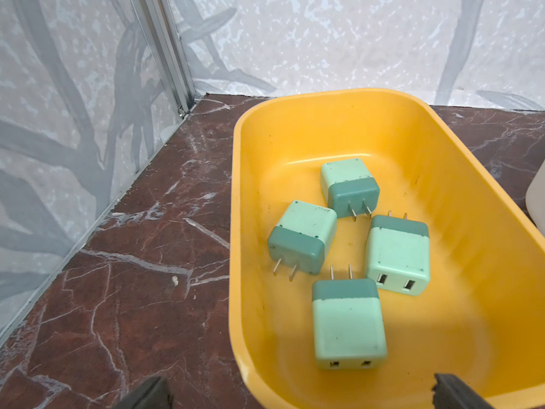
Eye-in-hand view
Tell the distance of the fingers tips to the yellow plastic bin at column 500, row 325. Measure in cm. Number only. 13.7
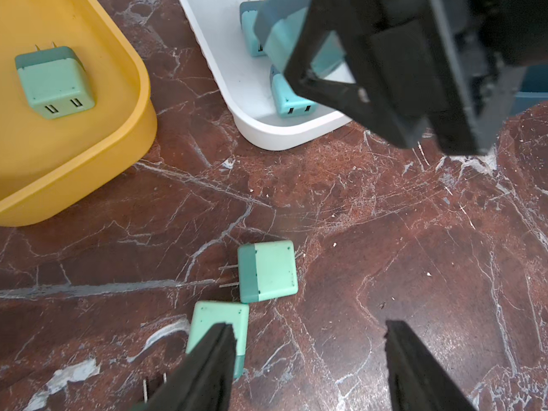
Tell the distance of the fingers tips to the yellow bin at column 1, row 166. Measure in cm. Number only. 28.7
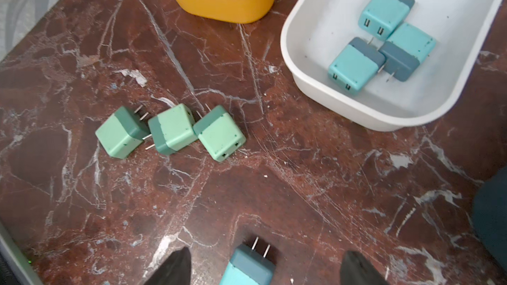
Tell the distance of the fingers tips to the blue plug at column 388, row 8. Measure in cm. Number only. 27.8
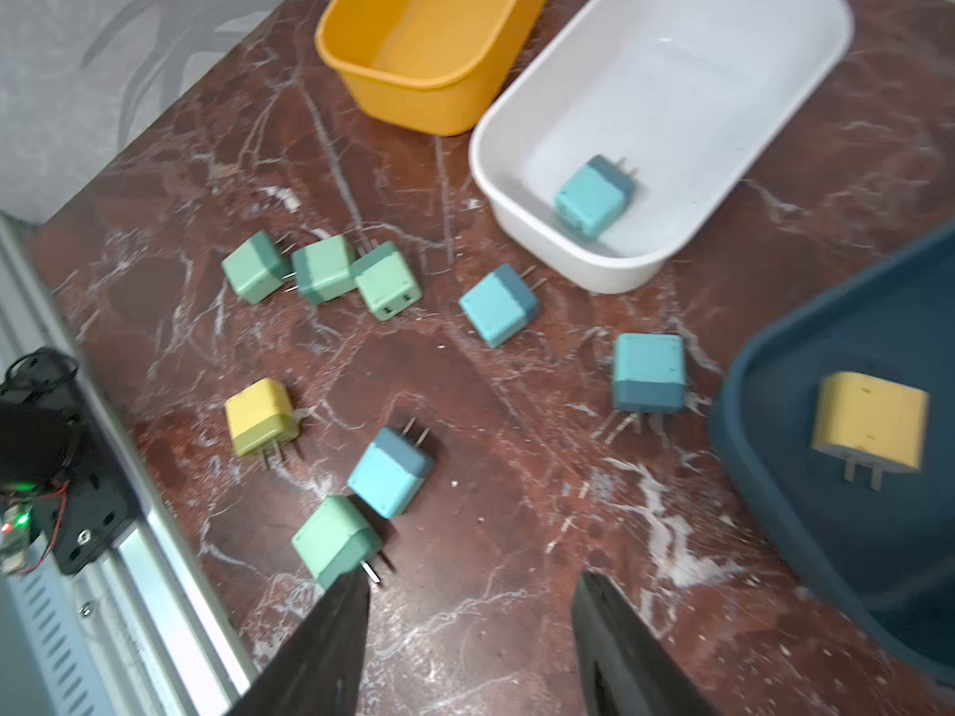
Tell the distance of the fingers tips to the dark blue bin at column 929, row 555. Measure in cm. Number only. 29.4
